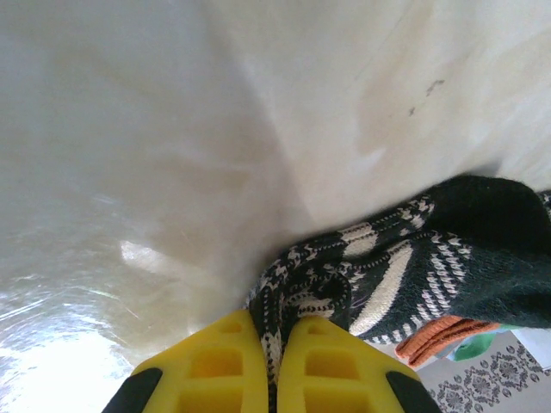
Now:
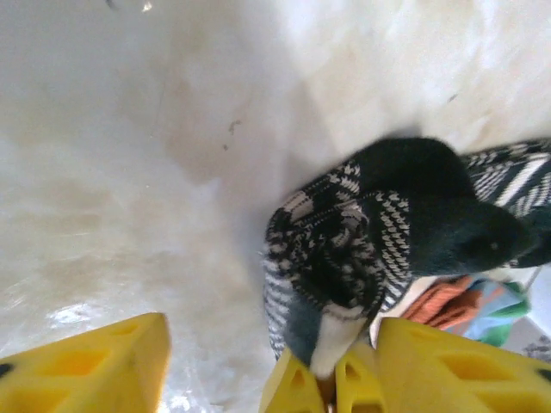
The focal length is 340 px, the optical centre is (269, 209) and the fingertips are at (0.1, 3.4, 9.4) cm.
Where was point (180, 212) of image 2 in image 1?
[328, 183]
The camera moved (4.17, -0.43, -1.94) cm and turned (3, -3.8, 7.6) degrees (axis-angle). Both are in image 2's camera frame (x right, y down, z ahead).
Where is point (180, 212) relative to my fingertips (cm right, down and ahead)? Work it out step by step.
Same point in image 1: (328, 183)
Lens distortion: small
With the camera's turn undone = (328, 183) rotated by (-3, 3.8, -7.6) degrees = (348, 191)
Disparity in x = 348 - 180 = 168 px
Pixels from centre = 348 - 269 = 79 px
Depth = (focal length * move right - pixels from centre * move ahead) / disparity = (340 * 4.17 - 79 * (-1.94)) / 168 = (1417.8 - (-153.26)) / 168 = 1571.06 / 168 = 9.4 cm
Right of the camera = (x - centre x) * depth / focal length = (180 - 269) * 9.4 / 340 = -2.5 cm
Down from the camera = (y - centre y) * depth / focal length = (212 - 209) * 9.4 / 340 = 0.1 cm
Offset = (right, down, depth) - fingertips = (-2.5, 0.1, 9.4) - (0.1, 3.4, 9.4) = (-2.6, -3.3, 0.0) cm
Between the fingers? no
